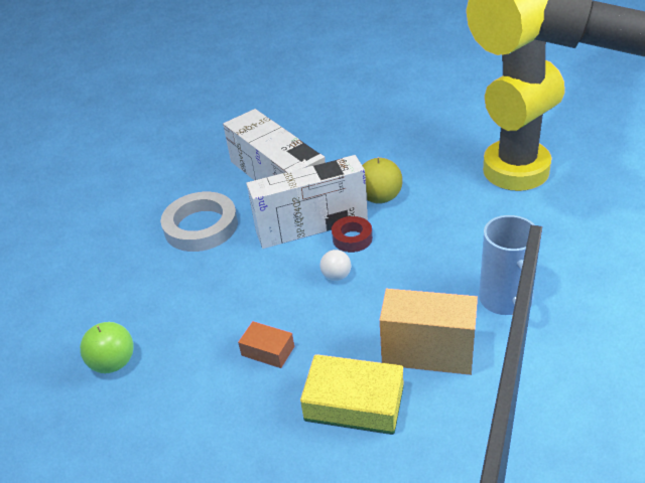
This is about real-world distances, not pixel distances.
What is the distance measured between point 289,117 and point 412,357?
61.9 centimetres

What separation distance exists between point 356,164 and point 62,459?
544 mm

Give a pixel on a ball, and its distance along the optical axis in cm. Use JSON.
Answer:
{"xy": [335, 265], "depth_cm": 98.4}

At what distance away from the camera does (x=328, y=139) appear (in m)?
1.277

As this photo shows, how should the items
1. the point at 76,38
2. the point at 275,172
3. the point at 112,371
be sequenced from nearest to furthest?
1. the point at 112,371
2. the point at 275,172
3. the point at 76,38

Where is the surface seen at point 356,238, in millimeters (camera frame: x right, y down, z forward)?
(48, -4, 1047)

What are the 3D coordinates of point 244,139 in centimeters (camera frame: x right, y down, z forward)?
(-12.4, -16.2, 115.9)

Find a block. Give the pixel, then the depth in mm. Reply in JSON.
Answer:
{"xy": [266, 344], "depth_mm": 903}

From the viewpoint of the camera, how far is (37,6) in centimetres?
183.6

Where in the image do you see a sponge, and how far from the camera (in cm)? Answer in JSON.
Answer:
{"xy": [353, 393], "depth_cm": 82.0}

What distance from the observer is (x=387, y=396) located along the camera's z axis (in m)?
0.813

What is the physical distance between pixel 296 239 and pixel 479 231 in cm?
26.8

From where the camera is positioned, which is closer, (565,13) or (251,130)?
(565,13)

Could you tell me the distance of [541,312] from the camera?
0.938m

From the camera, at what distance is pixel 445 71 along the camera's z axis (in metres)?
1.415

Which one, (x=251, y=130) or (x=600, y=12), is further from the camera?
(x=251, y=130)

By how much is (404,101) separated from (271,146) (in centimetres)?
33.3

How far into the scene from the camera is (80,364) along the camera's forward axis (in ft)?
3.086

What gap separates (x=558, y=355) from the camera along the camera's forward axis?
2.902 feet

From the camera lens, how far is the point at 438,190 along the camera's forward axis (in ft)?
3.750
